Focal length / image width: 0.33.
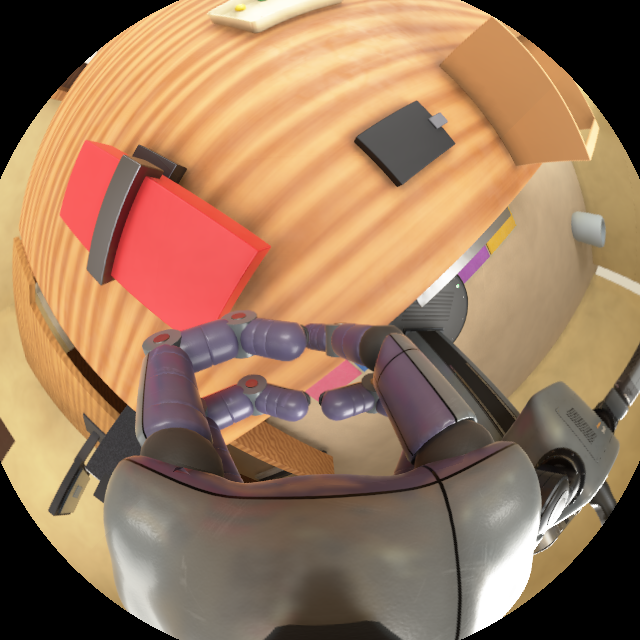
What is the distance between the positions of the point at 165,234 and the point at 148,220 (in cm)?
2.8

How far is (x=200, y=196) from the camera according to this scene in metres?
0.208

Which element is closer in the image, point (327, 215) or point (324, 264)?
point (327, 215)

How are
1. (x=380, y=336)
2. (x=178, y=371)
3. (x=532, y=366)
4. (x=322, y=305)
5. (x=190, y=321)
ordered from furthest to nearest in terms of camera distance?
(x=532, y=366) > (x=322, y=305) > (x=190, y=321) > (x=380, y=336) > (x=178, y=371)

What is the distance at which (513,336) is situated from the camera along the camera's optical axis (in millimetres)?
1408

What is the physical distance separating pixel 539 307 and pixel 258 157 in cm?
255.3

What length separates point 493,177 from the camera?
0.643 feet

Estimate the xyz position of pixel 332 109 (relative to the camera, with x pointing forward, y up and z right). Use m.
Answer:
(0.169, 0.263, 0.016)

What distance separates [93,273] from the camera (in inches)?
5.33

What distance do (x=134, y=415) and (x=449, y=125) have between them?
1.365m

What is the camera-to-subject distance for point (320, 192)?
21.7cm

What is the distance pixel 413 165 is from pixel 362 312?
206mm

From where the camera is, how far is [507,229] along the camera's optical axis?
100.7cm

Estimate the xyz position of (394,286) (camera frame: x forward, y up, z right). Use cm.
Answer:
(26.7, 4.5, 10.0)

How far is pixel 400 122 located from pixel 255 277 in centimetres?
27.6

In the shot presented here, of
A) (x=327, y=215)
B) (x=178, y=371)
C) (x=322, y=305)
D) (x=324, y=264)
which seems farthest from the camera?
(x=322, y=305)

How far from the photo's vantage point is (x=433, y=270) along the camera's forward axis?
0.850 ft

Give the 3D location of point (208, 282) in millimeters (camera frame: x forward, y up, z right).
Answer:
(167, 33, -99)

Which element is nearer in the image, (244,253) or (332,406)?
(332,406)

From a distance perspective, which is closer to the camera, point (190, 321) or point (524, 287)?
point (190, 321)

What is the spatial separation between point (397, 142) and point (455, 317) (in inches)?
42.46

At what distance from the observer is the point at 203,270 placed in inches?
6.39

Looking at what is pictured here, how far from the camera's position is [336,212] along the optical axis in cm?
22.8
